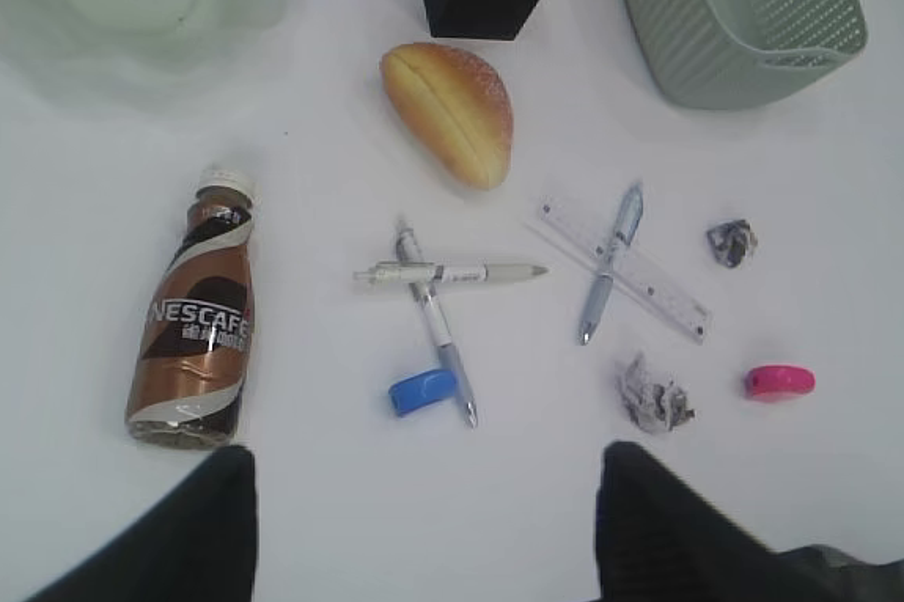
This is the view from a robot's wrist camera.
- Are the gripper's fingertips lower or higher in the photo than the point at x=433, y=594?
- higher
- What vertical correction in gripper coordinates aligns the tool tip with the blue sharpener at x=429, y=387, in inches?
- down 5.6 inches
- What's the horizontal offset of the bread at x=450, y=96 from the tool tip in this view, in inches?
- right 0.7 inches
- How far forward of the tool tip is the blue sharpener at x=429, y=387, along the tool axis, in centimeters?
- 30.4 centimeters
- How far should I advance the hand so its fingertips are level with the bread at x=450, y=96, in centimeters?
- 42.2 centimeters
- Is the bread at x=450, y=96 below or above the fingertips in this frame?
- above
